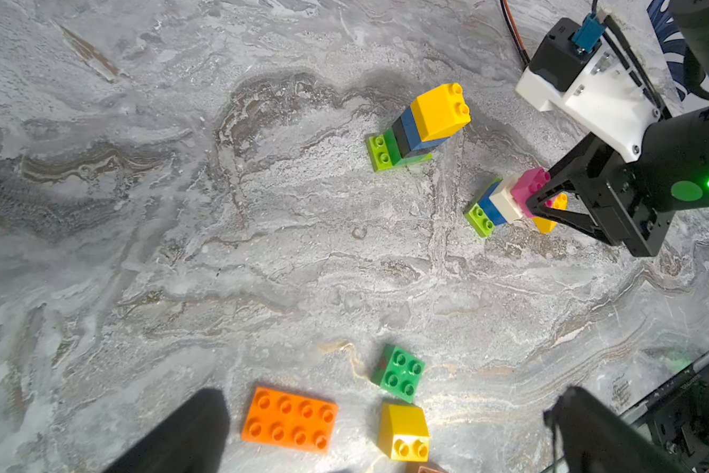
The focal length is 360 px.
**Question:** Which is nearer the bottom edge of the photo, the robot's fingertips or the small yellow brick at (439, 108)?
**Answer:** The robot's fingertips are nearer the bottom of the photo than the small yellow brick at (439, 108).

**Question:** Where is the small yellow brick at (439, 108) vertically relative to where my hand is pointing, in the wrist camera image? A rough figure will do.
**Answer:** Up by 1 inch.

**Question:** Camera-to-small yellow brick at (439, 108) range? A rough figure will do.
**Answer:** 11 inches.

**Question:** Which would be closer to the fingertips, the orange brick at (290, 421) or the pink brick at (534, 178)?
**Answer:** The orange brick.

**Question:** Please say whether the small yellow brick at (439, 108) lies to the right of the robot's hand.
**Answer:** Yep.

